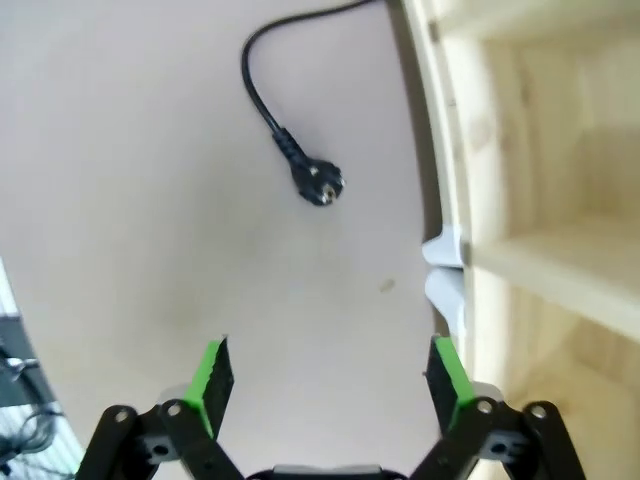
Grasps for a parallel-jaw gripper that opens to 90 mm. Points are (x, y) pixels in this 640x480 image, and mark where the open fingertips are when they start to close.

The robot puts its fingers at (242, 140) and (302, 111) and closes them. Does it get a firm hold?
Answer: Yes

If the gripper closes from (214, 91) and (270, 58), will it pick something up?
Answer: No

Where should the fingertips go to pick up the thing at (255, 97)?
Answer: [[254, 132], [291, 116]]

